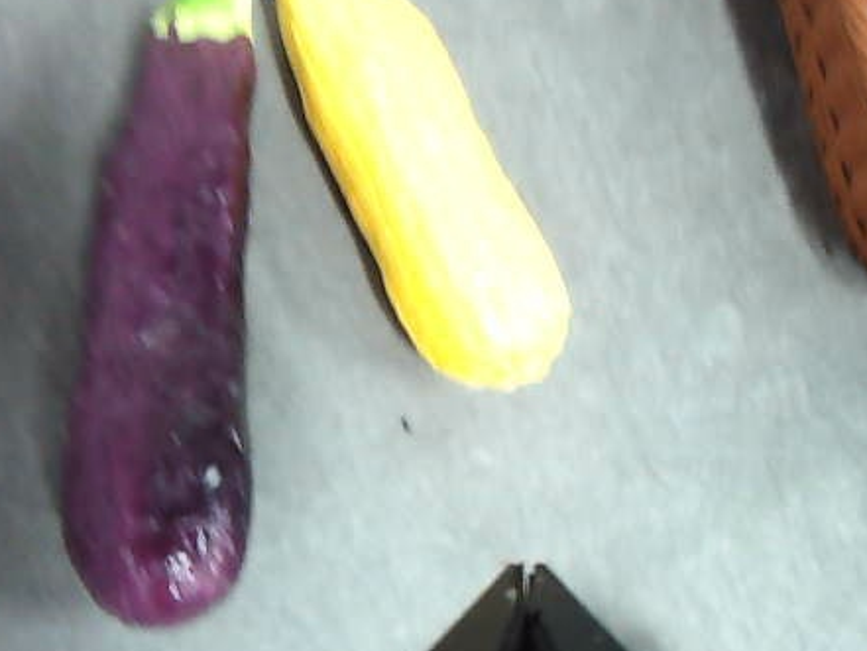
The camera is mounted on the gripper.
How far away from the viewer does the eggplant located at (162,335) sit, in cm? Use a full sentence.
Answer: The eggplant located at (162,335) has a depth from the camera of 20.5 cm.
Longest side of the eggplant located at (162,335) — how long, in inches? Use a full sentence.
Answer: At its longest, the eggplant located at (162,335) measures roughly 6.0 in.
